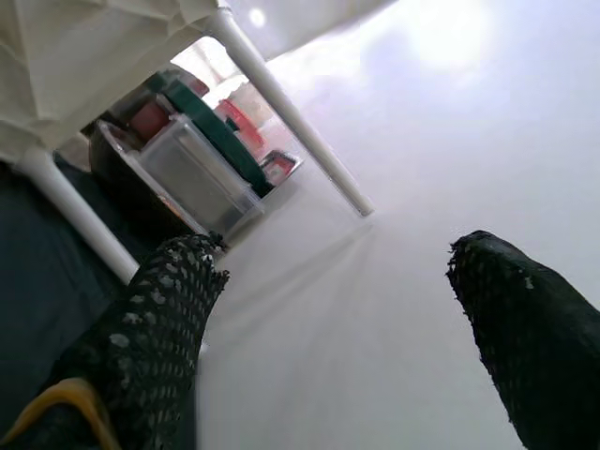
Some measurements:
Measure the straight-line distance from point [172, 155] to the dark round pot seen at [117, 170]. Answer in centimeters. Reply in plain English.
~12.3 cm
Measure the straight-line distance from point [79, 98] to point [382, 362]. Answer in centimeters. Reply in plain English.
~49.6 cm
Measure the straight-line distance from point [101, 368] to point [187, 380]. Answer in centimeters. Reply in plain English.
~1.7 cm
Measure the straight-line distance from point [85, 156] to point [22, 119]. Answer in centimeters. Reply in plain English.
~47.4 cm
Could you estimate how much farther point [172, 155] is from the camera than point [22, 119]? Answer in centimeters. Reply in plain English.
by 39.1 cm
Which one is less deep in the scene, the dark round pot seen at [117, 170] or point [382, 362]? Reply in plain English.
It's point [382, 362].
